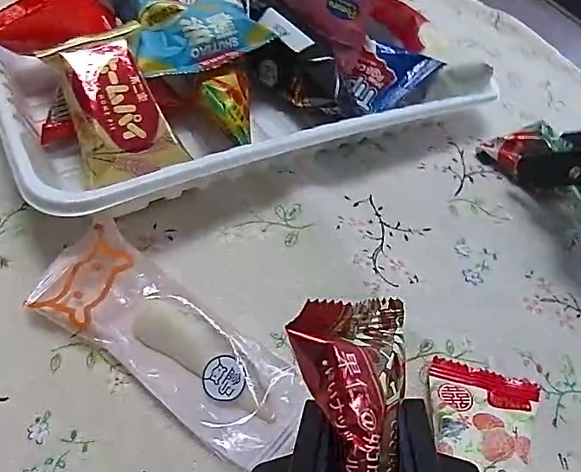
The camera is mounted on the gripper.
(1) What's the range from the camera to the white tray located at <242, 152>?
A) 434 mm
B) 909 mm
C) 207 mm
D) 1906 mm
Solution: C
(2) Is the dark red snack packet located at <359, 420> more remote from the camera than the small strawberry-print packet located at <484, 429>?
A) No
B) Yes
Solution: A
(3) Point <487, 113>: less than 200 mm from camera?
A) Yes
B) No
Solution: B
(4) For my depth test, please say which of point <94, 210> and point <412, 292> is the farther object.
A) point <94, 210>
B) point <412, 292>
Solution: B
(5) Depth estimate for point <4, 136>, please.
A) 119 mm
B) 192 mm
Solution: B
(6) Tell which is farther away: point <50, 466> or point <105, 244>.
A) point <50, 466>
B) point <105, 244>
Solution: B
